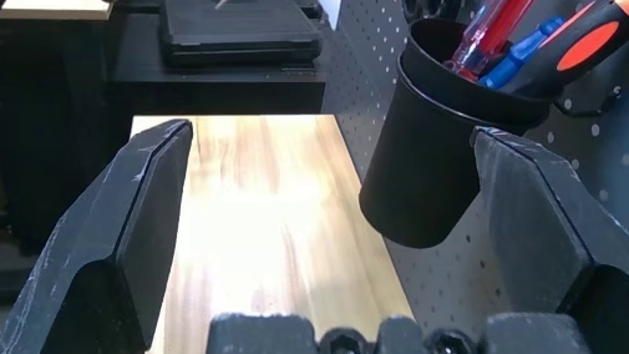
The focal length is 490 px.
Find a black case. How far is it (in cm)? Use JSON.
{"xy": [265, 31], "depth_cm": 106.8}
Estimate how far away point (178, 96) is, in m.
0.99
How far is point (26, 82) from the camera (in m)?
0.89
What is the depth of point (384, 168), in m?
0.28
